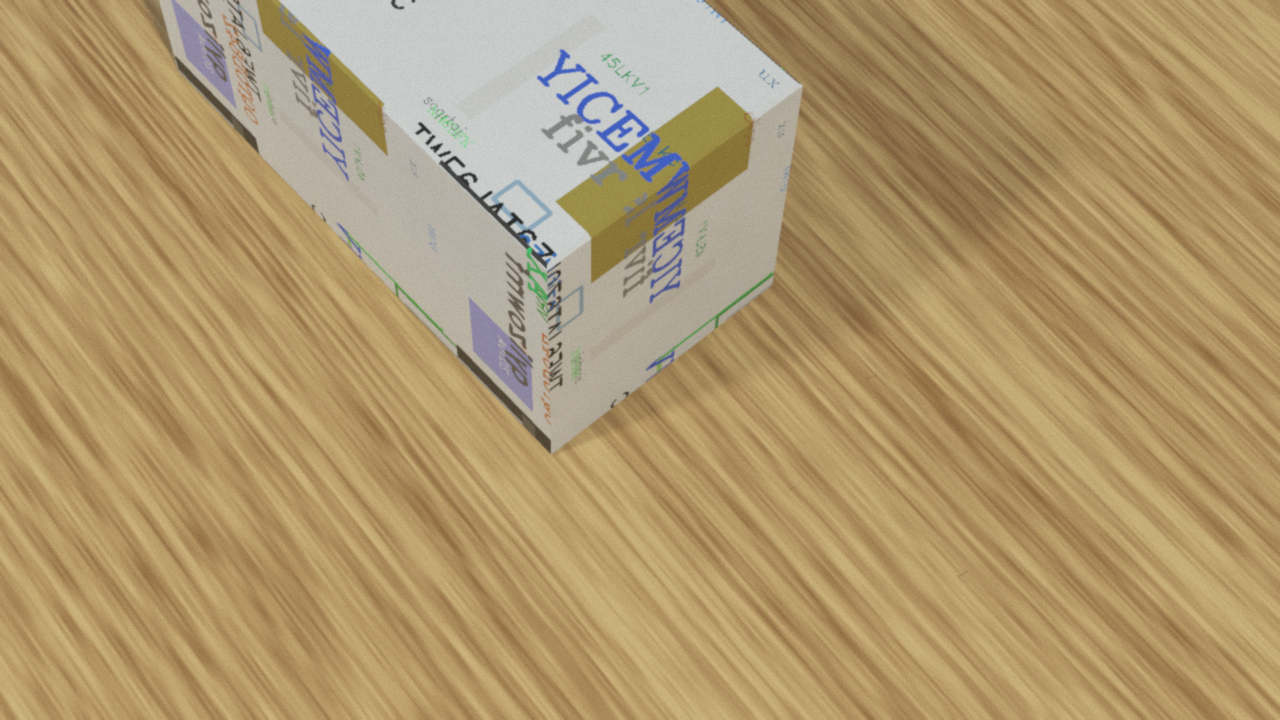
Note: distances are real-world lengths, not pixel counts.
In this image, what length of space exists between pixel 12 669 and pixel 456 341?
10.7 cm

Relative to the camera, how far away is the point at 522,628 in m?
0.393

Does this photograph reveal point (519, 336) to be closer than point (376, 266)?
Yes

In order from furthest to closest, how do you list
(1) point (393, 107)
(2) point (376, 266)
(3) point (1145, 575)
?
(2) point (376, 266)
(3) point (1145, 575)
(1) point (393, 107)

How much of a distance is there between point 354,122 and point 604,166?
54 mm

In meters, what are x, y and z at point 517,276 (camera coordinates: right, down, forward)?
(-0.022, -0.015, 0.365)

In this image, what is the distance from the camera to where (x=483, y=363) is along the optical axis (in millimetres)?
410

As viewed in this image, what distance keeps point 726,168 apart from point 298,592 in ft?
0.383

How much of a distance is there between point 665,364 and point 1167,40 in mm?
147

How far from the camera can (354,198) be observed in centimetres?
41.2

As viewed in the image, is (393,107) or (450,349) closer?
(393,107)

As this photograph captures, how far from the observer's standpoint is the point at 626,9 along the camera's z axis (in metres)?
0.381

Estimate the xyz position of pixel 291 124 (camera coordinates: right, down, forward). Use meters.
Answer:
(-0.071, -0.048, 0.416)

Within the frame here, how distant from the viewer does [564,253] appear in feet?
1.159

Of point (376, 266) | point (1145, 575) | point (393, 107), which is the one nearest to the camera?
point (393, 107)

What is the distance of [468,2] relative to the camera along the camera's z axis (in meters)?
0.380

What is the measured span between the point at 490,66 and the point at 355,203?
5.5cm

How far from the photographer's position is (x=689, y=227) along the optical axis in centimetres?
38.2

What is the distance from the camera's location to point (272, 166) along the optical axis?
0.444m

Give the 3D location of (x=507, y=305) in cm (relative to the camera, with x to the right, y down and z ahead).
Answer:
(-2.5, -1.0, 37.8)

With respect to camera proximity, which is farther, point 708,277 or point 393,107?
point 708,277

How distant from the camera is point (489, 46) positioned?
375mm

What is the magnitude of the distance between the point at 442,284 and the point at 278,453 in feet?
0.160
